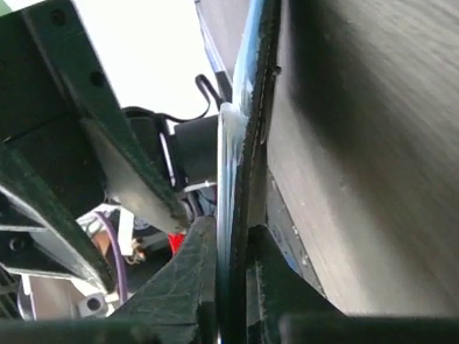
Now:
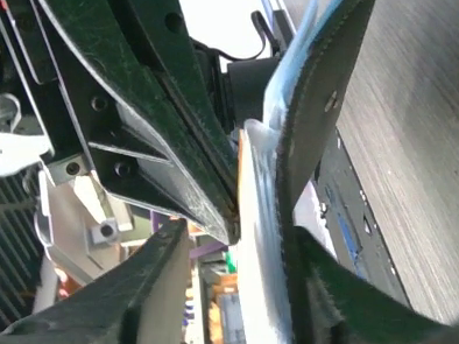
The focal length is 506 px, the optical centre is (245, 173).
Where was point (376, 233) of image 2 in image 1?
[309, 264]
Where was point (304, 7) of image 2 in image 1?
[234, 66]
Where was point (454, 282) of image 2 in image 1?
[353, 293]
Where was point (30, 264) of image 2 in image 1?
out of view
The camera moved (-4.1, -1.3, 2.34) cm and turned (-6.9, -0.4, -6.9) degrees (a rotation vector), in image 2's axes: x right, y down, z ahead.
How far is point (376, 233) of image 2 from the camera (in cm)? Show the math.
Same point in image 1: (309, 264)
Lens distortion: small
Corrected for the turn = (309, 264) rotated by (6.9, 0.4, 6.9) degrees = (304, 209)
Shift in x = 304 - 376 = -72 px
Pixels from centre = 304 - 245 = 59 px
Depth = (focal length * move right - pixels from centre * move ahead) / shift = (506 * (-4.1) - 59 * 2.34) / (-72) = (-2074.6 - 138.06) / (-72) = -2212.66 / (-72) = 30.7 cm
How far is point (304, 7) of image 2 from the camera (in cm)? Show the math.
Same point in image 1: (234, 66)
Lens distortion: small
Corrected for the turn = (234, 66) rotated by (6.9, 0.4, 6.9) degrees = (254, 0)
Shift in x = 254 - 304 = -50 px
Pixels from centre = 254 - 245 = 9 px
Depth = (focal length * move right - pixels from centre * move ahead) / shift = (506 * (-4.1) - 9 * 2.34) / (-50) = (-2074.6 - 21.06) / (-50) = -2095.66 / (-50) = 41.9 cm
